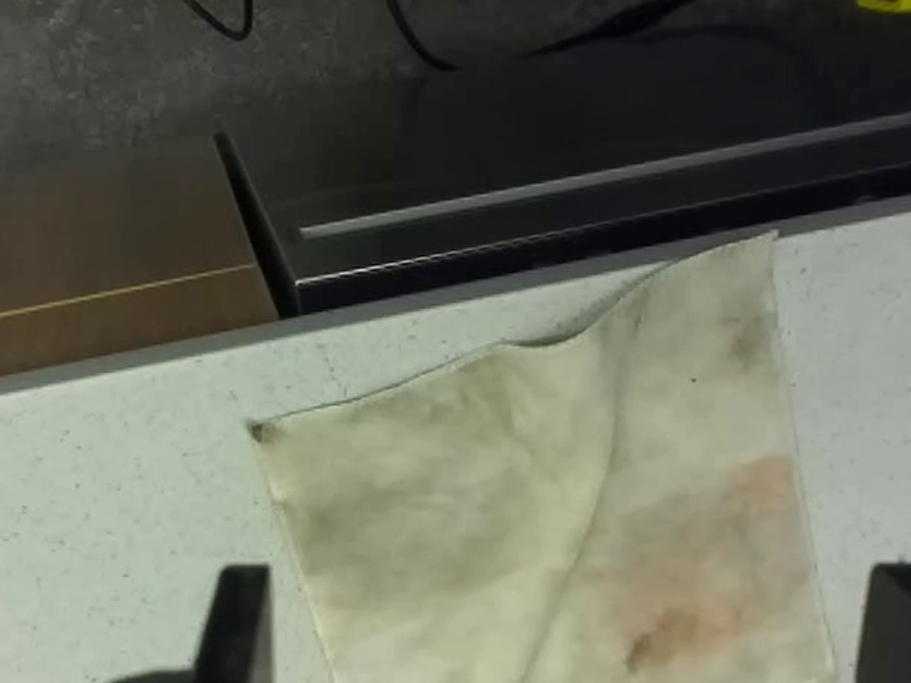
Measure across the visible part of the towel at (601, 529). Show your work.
Actual size ≈ 27.4 cm
Opposite edges: (320, 637), (793, 456)
Apparent size = √((793 − 320)² + (637 − 456)²) = 506 px
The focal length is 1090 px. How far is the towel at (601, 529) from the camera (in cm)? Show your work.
Depth = focal length × actual size / apparent size = 1090 × 27.4 / 506 = 59.0 cm
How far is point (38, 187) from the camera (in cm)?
113.4
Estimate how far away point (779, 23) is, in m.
1.426
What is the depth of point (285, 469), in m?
0.549
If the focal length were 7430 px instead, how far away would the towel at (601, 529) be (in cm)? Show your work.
Depth = focal length × actual size / apparent size = 7430 × 27.4 / 506 = 402.3 cm
